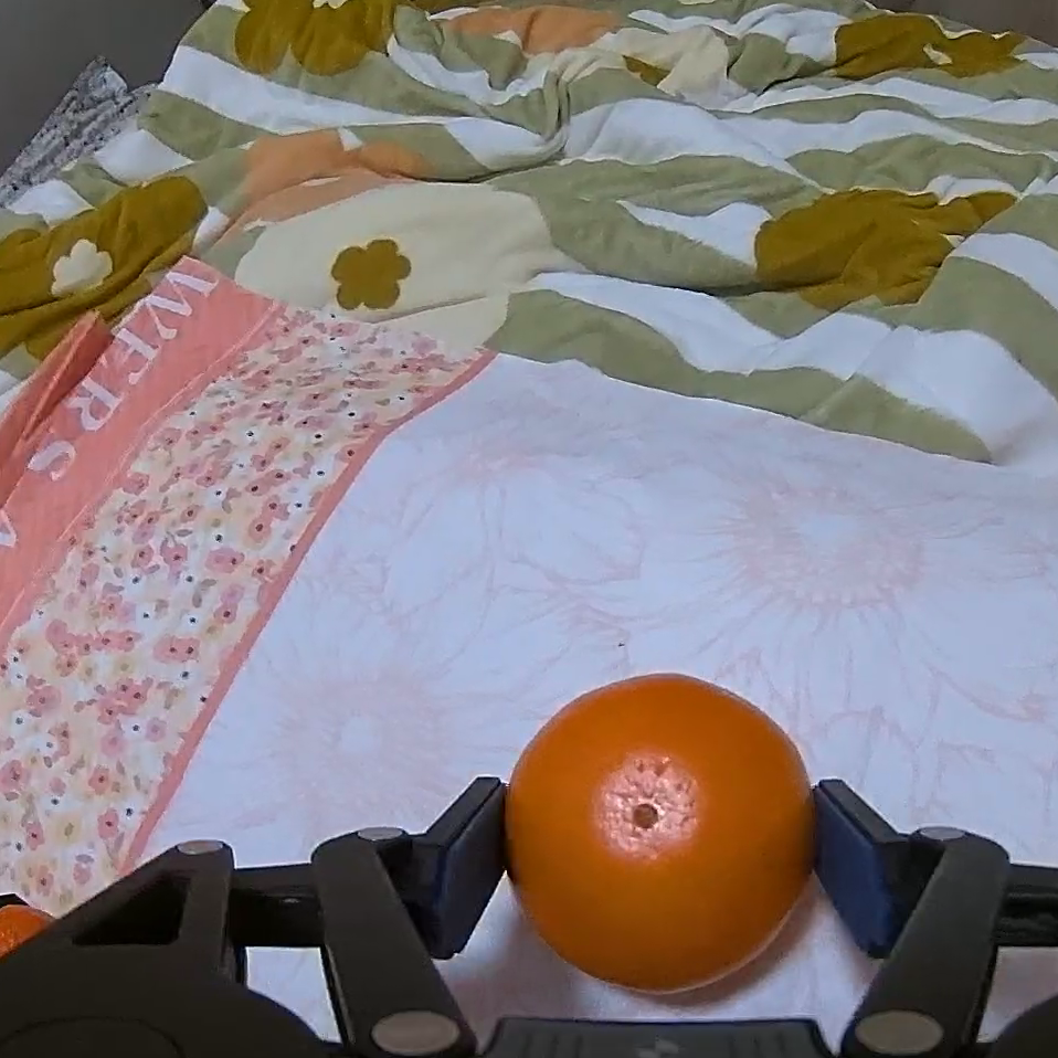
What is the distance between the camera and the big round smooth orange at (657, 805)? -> 12.0 centimeters.
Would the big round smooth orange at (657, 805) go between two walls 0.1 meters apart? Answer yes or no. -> Yes.
